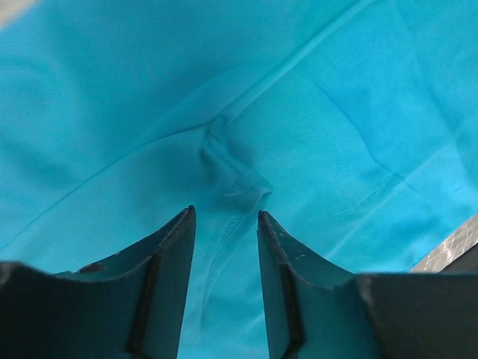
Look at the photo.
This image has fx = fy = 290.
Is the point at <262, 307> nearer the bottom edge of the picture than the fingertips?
yes
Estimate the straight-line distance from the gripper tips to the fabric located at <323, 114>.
9.9 cm
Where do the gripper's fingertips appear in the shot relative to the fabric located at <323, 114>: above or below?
below
